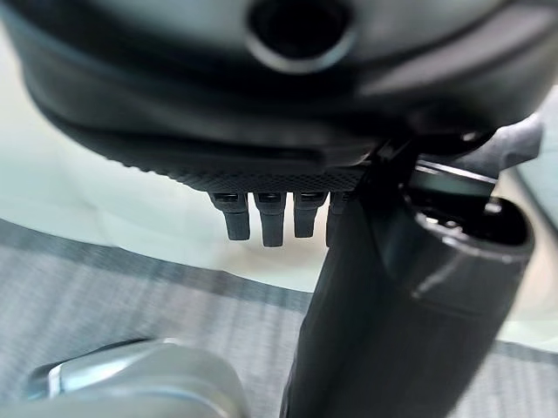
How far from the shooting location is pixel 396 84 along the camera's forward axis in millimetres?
51

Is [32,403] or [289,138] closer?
[289,138]

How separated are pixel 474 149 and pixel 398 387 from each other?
6.6cm

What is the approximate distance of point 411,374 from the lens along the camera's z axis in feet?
0.236

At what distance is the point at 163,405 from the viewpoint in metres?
0.215

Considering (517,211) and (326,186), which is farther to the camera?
(326,186)

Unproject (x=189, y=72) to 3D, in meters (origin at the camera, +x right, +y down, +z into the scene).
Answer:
(-0.021, -0.029, 0.053)

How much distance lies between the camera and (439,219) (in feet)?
0.213

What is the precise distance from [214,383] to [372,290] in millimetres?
267

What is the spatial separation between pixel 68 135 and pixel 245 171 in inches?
1.76

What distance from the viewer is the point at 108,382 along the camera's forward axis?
0.233m

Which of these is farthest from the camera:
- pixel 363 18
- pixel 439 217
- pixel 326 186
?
pixel 326 186

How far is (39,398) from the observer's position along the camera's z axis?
0.216 meters

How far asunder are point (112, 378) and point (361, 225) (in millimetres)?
289

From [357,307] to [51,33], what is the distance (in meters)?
0.088

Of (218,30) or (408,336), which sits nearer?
(218,30)

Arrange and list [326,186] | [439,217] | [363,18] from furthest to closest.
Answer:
1. [326,186]
2. [439,217]
3. [363,18]

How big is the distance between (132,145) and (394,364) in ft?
0.297

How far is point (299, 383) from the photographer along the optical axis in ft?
0.321

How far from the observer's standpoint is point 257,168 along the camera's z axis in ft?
0.240

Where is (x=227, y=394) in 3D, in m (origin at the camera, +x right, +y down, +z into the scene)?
(-0.065, 0.175, 0.263)

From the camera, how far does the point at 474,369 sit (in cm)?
6.8

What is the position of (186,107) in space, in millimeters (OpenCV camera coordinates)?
(-23, -24, 58)
